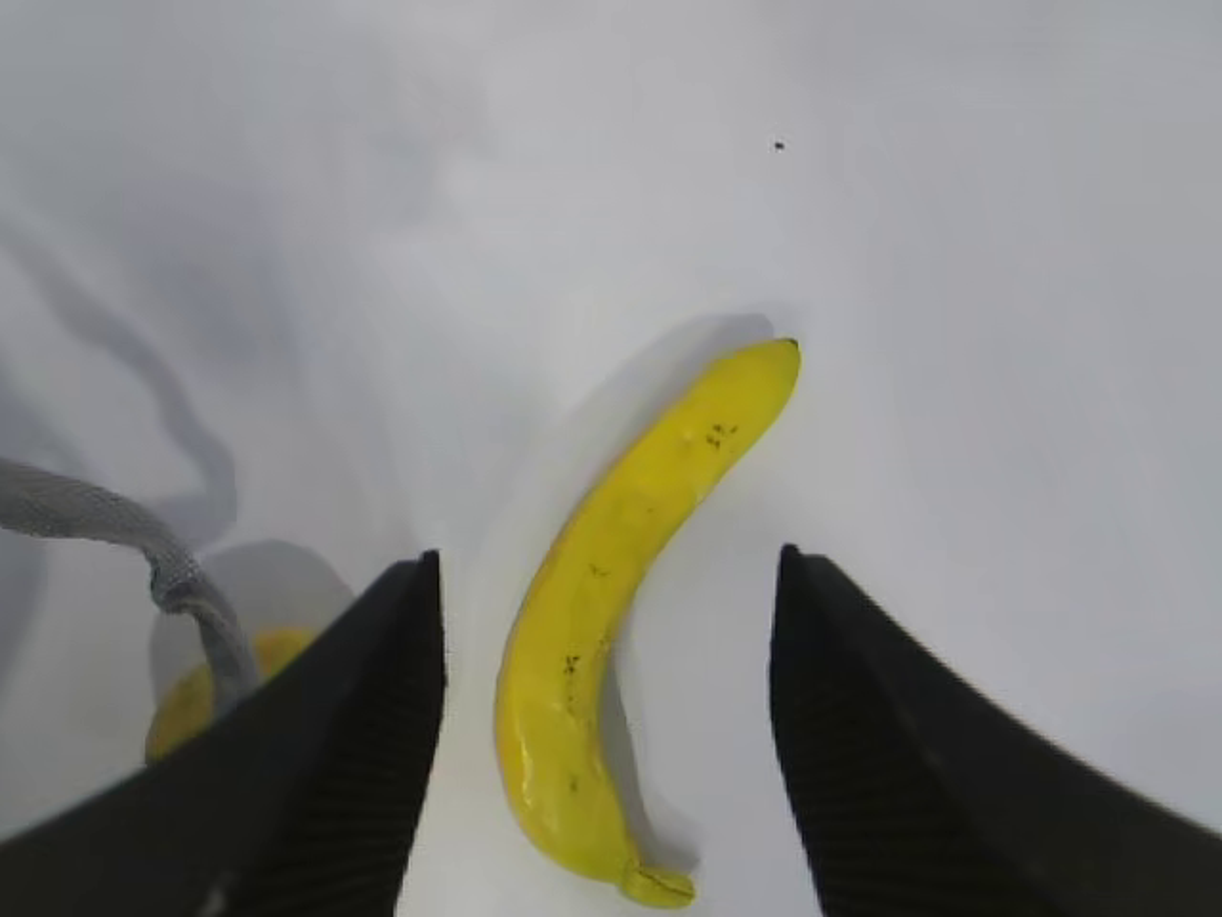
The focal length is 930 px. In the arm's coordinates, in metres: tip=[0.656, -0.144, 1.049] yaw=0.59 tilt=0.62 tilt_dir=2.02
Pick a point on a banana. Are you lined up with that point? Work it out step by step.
Banana: pixel (611, 633)
Spot straight below the gripper: (539, 606)
Offset right in the image ~ 0.025 m
Offset up in the image ~ -0.009 m
Image right, in the arm's axes = (cos(yaw), sin(yaw)) = (cos(0.59), sin(0.59)) = (0.831, 0.556)
Image up, in the arm's axes = (-sin(yaw), cos(yaw)) = (-0.556, 0.831)
Move = offset right * image right + offset up * image up = 0.025 * (0.831, 0.556) + (-0.009) * (-0.556, 0.831) = (0.026, 0.006) m
New position = tip + move = (0.656, -0.144) + (0.026, 0.006) = (0.682, -0.138) m
Length of the move = sqrt(0.026**2 + 0.006**2) = 0.027 m
Lined up (within 0.02 m)? 0.027 >= 0.02, so no
